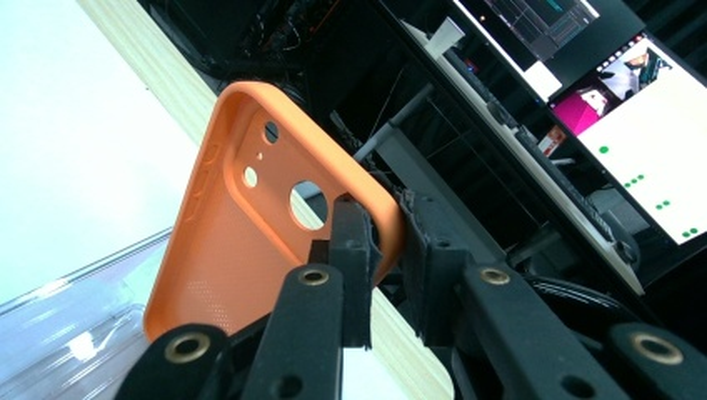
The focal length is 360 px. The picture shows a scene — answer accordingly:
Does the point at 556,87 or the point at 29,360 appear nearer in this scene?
the point at 29,360

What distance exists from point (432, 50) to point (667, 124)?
774mm

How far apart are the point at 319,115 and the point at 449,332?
1.672 m

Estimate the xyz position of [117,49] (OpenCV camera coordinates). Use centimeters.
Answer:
(-22.3, -14.2, 34.0)

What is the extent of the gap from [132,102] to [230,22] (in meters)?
1.339

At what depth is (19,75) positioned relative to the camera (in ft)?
0.764

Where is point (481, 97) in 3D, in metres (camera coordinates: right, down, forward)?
(0.425, -0.338, 1.198)

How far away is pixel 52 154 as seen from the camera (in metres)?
0.216

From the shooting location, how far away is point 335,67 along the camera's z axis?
66.91 inches

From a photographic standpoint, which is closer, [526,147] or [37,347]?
[37,347]

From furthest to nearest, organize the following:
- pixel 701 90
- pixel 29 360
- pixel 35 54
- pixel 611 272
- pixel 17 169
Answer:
pixel 701 90, pixel 611 272, pixel 35 54, pixel 17 169, pixel 29 360

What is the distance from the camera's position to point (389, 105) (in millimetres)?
1665

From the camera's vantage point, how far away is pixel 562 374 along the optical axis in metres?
0.047

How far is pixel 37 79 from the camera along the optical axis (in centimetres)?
24.0

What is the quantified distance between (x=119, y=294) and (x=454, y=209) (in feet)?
4.843

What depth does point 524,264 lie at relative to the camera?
149.5cm

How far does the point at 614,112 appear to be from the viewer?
1.193 m

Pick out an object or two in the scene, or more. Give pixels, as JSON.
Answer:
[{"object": "orange phone case", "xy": [250, 225]}]
